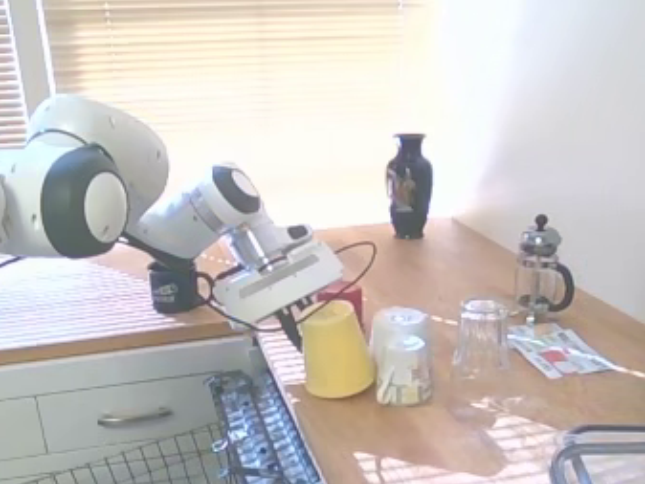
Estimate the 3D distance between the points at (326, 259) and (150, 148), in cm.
37.5
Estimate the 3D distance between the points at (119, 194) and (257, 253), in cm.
31.3
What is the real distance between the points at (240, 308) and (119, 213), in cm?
28.1
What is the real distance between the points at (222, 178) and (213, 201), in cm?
3.9
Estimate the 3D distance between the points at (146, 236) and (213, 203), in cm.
10.6
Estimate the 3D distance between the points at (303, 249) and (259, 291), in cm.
9.7
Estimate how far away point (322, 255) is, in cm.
117.9
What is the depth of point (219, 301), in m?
1.159
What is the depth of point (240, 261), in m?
1.164
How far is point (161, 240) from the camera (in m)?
1.098
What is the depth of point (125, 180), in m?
0.870
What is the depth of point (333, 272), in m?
1.175
